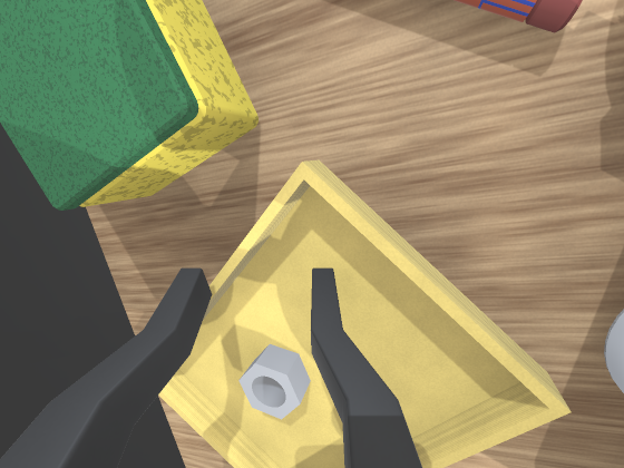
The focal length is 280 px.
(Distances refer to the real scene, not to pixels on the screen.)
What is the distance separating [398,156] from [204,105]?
0.061m

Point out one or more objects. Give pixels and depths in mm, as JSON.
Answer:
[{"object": "nut", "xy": [270, 390], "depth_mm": 132}, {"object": "sponge", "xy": [104, 79], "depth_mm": 79}, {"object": "tray", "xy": [382, 323], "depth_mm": 110}]

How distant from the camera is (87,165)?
0.090 meters

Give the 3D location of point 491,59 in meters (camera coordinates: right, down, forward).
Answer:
(0.052, -0.050, 0.080)

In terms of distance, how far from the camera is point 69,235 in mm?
1509

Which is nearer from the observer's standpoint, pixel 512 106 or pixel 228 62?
pixel 512 106

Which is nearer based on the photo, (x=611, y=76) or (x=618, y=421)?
(x=611, y=76)

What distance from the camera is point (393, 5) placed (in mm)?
85

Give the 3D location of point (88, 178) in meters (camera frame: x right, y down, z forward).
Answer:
(-0.069, -0.017, 0.091)

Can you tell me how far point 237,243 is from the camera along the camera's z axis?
0.416 ft

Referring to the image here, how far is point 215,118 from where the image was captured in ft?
0.280

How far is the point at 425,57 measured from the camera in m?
0.085

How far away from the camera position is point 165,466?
6.029 ft

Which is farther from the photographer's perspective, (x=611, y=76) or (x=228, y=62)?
(x=228, y=62)

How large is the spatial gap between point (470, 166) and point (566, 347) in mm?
71

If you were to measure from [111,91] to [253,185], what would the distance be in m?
0.051

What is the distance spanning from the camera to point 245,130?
10.6 centimetres

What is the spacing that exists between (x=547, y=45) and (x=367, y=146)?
2.14 inches
